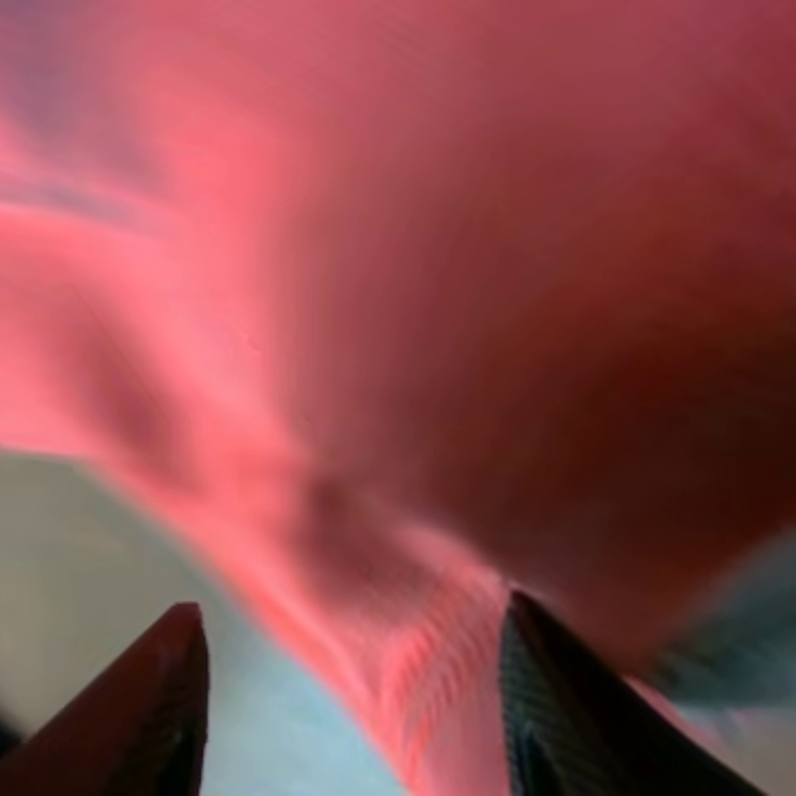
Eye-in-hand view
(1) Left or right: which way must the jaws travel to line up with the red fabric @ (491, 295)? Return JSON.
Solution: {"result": "right"}
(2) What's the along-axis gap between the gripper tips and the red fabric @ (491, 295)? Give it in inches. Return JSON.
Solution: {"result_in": 1.4}
